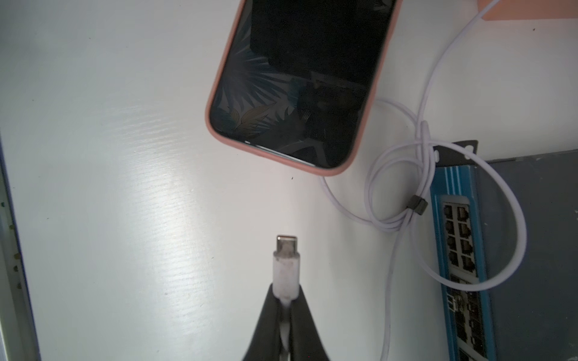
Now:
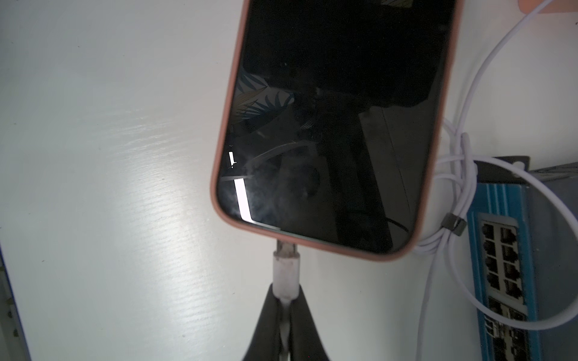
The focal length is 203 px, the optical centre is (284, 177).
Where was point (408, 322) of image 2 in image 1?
[374, 296]
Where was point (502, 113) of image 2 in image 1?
[463, 106]
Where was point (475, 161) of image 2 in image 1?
[435, 147]
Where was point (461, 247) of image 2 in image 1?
[425, 229]
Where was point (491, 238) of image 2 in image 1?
[450, 218]
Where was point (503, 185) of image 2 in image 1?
[457, 167]
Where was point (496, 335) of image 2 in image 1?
[456, 309]
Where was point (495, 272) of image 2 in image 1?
[454, 249]
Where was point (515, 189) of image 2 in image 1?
[466, 169]
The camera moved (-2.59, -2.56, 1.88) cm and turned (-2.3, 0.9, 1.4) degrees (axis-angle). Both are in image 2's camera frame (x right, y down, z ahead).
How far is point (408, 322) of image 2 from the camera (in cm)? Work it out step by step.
Same point in image 1: (374, 296)
Lens distortion: small, but non-square pixels can throw off triangulation
Estimated depth ≈ 18.5 cm
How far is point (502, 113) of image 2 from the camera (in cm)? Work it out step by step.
Same point in image 1: (463, 106)
Lens distortion: small
With the camera's turn undone = (463, 106) rotated by (2.3, -0.9, -1.4) degrees = (458, 93)
Disparity in x = 458 - 502 = -44 px
Pixels from centre = 458 - 284 = 174 px
Depth = (focal length × move right - pixels from centre × move ahead) / disparity = (203 × (-2.59) - 174 × 1.88) / (-44) = (-525.77 - 327.12) / (-44) = -852.89 / (-44) = 19.4 cm
